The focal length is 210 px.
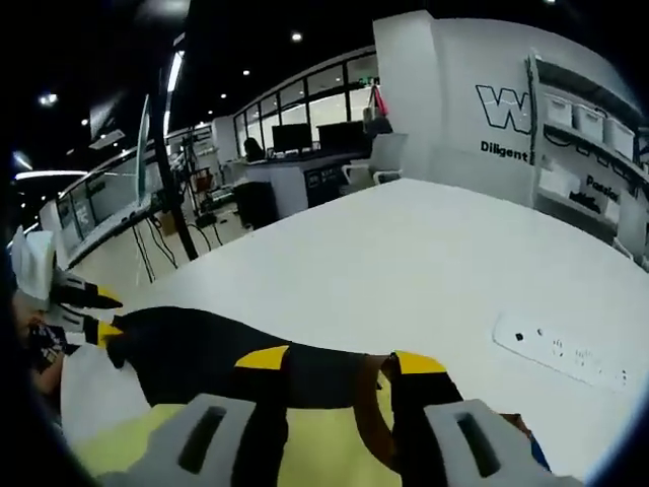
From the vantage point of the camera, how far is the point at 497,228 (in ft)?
1.204

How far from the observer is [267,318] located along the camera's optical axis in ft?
0.726

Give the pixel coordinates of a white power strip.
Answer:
[563, 350]

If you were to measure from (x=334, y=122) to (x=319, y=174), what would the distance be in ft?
6.562

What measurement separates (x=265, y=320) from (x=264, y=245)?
7.46 inches

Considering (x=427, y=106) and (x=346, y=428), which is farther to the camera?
(x=427, y=106)

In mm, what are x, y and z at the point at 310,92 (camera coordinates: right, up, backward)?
(-489, 3039, -3167)

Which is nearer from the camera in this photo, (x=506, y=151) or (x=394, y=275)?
(x=394, y=275)

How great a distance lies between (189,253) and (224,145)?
593.1 cm

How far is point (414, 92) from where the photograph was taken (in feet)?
5.351

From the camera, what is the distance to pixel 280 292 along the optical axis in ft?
0.850

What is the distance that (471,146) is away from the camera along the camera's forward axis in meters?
1.698

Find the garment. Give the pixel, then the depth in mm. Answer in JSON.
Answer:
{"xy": [203, 355], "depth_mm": 163}

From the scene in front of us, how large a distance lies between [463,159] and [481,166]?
7.5 centimetres

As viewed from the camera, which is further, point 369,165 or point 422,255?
point 369,165

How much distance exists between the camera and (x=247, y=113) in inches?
179.37

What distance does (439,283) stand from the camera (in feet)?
0.807

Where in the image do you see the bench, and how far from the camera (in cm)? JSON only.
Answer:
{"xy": [406, 254], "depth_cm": 31.3}

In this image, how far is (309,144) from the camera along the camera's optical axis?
2528 millimetres

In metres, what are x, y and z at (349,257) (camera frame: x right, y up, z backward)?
(0.019, -0.005, -0.317)
